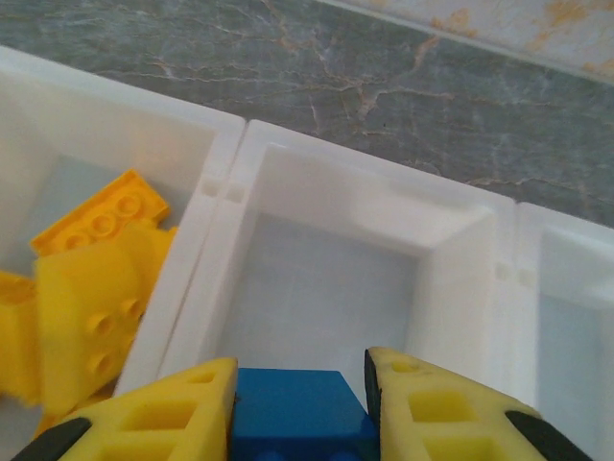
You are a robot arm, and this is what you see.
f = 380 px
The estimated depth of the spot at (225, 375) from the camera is 8 cm.
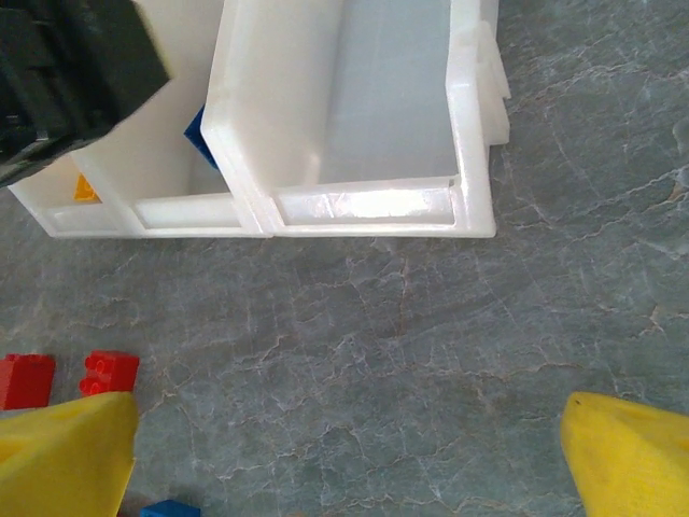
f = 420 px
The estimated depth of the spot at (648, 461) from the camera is 7 cm.
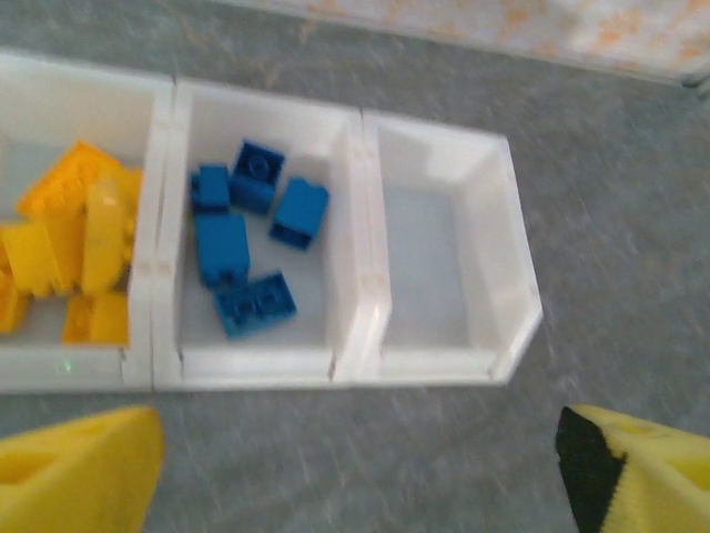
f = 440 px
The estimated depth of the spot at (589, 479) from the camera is 8 cm.
